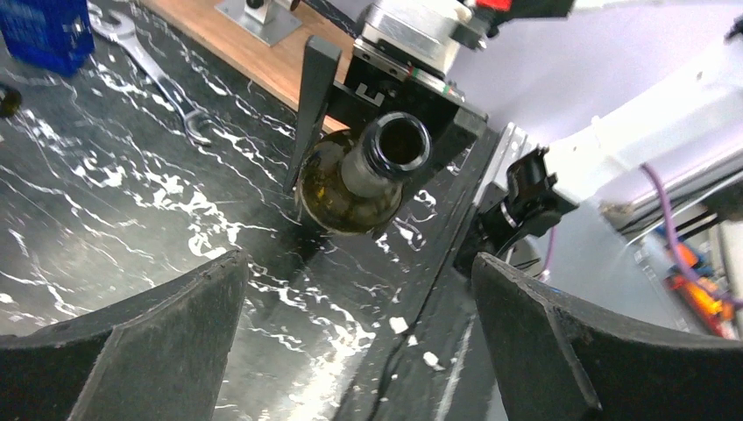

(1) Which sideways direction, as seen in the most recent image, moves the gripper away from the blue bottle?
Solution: right
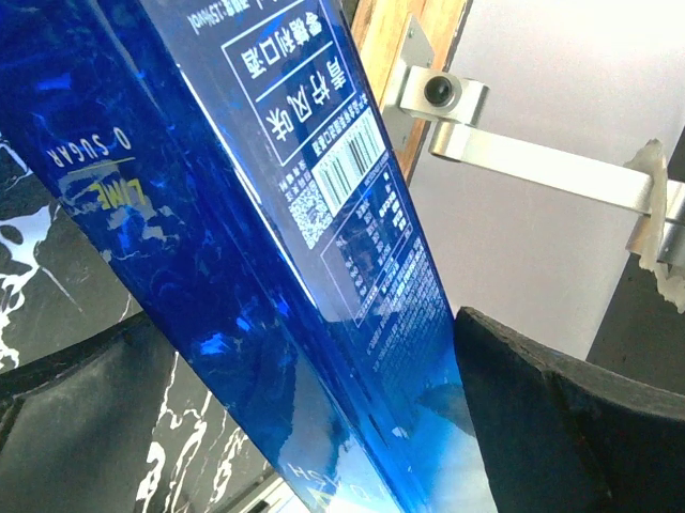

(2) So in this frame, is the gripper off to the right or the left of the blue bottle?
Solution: right
